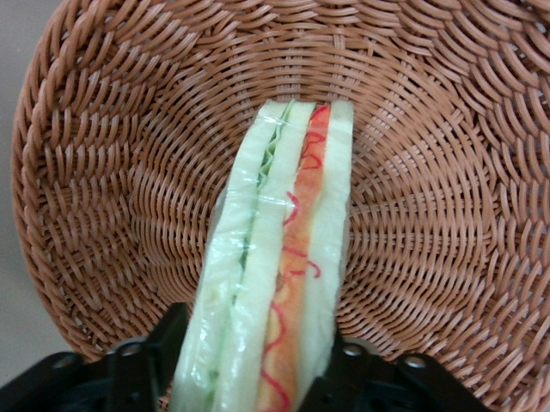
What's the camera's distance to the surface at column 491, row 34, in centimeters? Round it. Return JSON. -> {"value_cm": 14}
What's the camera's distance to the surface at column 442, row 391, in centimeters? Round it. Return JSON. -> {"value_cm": 9}
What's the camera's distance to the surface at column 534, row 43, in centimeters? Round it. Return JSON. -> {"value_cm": 13}
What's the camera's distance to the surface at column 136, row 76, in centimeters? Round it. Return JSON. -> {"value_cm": 17}
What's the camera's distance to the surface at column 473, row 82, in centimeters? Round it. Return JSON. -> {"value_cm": 16}
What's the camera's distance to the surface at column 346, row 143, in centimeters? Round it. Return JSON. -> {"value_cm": 15}
